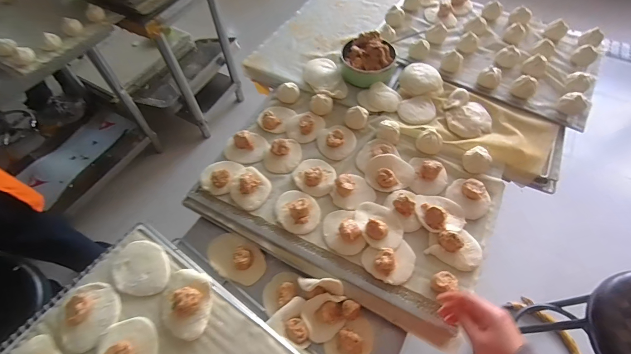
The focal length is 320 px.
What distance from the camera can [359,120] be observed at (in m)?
0.76

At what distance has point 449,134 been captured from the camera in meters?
0.74

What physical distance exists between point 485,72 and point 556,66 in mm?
231

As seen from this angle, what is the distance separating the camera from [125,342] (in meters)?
0.48

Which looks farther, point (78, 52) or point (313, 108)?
point (78, 52)

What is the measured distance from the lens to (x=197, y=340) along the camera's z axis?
1.646 ft

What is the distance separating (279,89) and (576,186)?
1735mm

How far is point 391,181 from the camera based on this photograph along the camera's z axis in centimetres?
67.6

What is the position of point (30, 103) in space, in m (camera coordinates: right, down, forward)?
(-1.356, -0.352, 1.520)

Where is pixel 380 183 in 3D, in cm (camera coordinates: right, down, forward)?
(14.0, 1.5, 68.7)

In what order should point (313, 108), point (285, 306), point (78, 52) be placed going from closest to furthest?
point (285, 306)
point (313, 108)
point (78, 52)

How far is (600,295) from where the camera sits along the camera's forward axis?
29.54 inches

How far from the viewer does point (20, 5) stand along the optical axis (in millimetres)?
1165

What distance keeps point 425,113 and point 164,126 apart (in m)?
1.32

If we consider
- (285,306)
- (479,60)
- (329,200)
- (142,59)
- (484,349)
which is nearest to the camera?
(484,349)

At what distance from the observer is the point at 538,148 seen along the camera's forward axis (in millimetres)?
730

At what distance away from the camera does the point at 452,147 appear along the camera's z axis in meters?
0.73

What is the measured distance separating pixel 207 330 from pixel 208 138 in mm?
1386

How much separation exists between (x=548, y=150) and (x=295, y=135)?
586mm

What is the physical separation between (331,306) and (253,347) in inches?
6.11

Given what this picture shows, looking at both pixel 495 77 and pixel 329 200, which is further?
pixel 495 77

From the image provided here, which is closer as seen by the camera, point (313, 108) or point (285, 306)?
point (285, 306)

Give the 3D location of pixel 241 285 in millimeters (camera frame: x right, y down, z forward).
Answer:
(-146, 215, 630)
